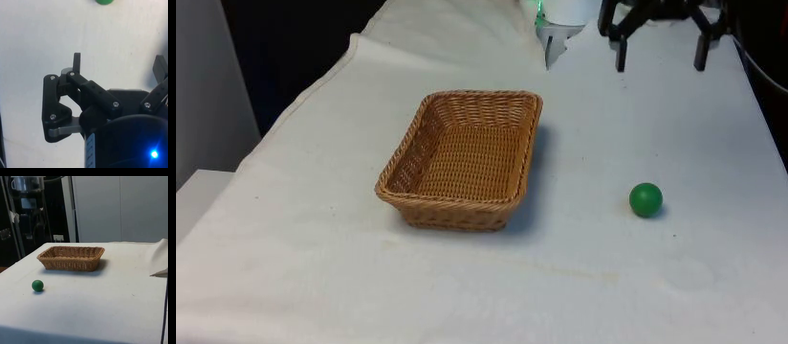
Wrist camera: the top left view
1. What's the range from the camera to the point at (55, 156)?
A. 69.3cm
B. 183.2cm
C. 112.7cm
A
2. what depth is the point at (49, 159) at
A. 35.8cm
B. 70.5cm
B
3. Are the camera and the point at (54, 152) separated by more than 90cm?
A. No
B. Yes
A
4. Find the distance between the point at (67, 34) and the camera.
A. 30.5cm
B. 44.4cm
B
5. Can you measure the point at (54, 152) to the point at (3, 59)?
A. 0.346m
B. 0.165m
A
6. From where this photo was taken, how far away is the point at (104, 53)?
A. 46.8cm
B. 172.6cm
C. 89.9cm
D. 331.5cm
A
